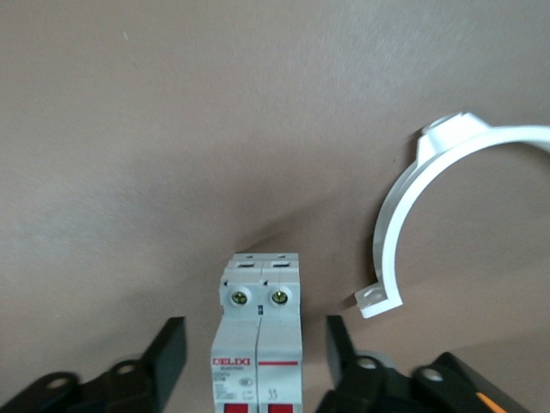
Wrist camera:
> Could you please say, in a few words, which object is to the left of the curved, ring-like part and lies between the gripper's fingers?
The DELIXI circuit breaker
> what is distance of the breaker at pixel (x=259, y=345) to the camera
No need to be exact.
In this image, the depth of the breaker at pixel (x=259, y=345) is roughly 128 mm.
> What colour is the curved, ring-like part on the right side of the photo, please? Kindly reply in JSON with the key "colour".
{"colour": "white"}
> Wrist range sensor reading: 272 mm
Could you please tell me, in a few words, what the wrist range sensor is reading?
272 mm
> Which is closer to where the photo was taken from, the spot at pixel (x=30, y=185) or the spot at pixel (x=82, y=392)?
For the spot at pixel (x=30, y=185) versus the spot at pixel (x=82, y=392), closer to the camera is the spot at pixel (x=82, y=392).
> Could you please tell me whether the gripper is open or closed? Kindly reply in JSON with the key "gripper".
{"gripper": "open"}
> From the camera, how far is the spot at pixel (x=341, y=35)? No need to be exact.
Relative to the camera, the spot at pixel (x=341, y=35) sits at a depth of 154 mm.
